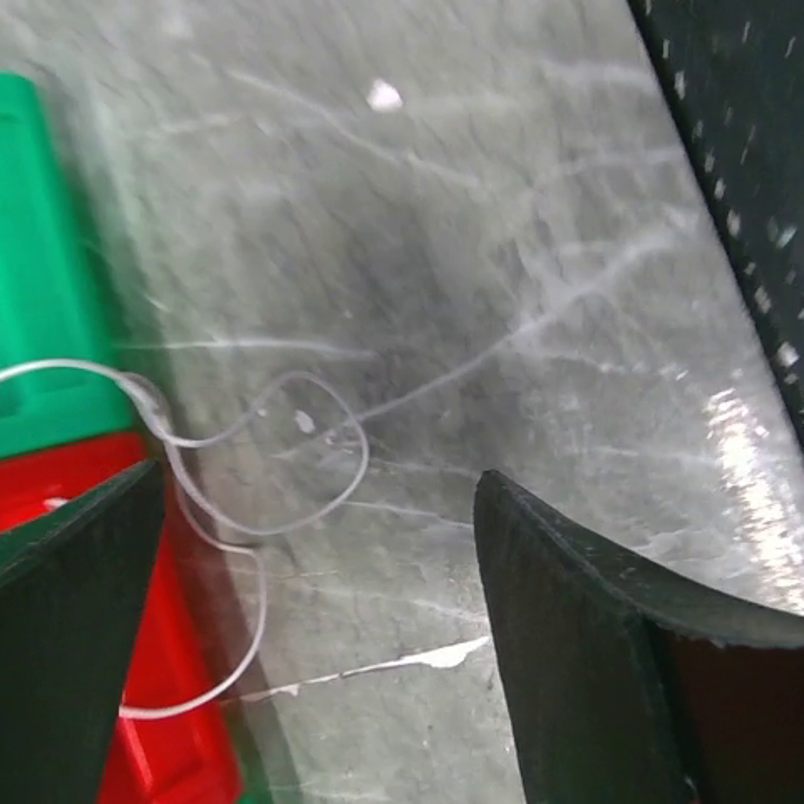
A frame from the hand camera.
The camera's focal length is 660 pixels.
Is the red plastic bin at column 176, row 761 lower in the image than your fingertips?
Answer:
Yes.
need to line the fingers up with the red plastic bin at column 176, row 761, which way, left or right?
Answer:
Hmm, left.
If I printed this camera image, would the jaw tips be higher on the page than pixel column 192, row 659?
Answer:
Yes.
